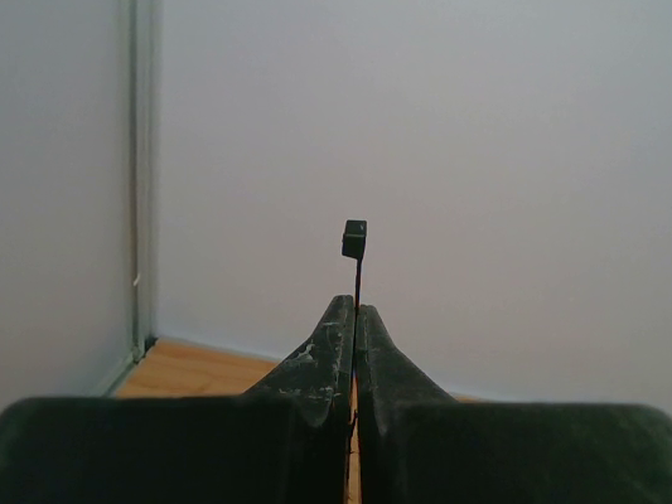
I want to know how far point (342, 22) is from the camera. The camera is 21.4 inches from point (342, 22).
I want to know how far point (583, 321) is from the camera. It's roughly 25.9 inches from the lens.
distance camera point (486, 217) 24.2 inches.
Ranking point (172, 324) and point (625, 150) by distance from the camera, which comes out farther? Point (172, 324), by depth.
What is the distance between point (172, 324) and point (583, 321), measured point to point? Estimated: 23.3 inches.
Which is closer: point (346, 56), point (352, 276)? Point (346, 56).
